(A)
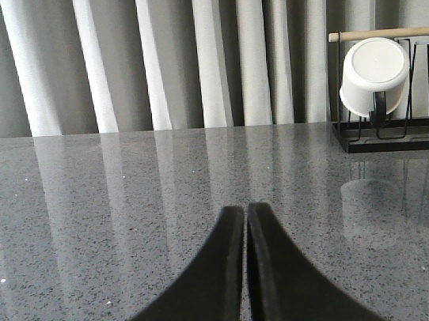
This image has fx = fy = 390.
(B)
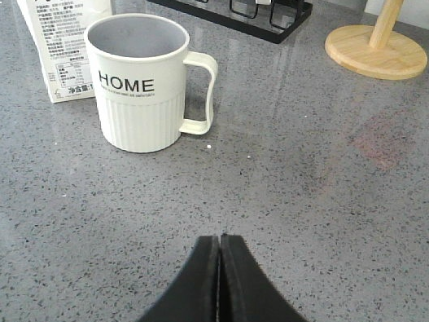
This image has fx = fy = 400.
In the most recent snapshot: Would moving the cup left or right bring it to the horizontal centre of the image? Right.
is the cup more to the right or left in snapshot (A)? Right.
